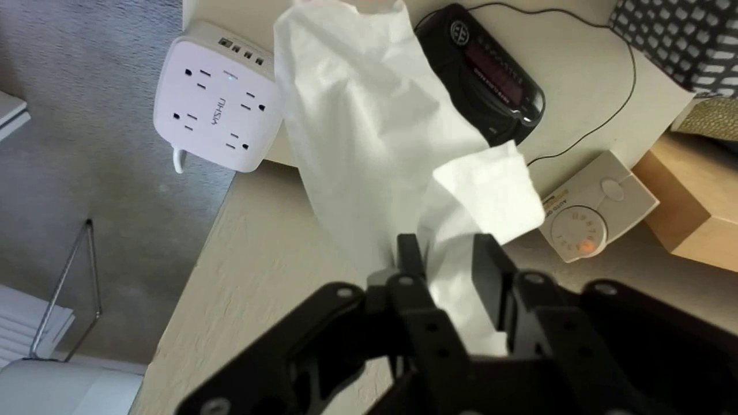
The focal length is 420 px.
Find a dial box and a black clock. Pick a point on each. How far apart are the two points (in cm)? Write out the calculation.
Dial box: at (582, 225), depth ≈ 41.4 cm
Black clock: at (490, 86), depth ≈ 34.5 cm
Gap in the image plane ≈ 15.9 cm
Depth gap = 41.4 − 34.5 = 6.9 cm
Total distance = √(gap in the image plane² + depth gap²) = √(15.9² + 6.9²) = 17.3 cm
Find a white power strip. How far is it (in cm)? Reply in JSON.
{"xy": [216, 95], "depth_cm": 33.7}
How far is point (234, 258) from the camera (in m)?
0.391
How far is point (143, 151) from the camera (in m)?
1.235
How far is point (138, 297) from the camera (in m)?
1.659
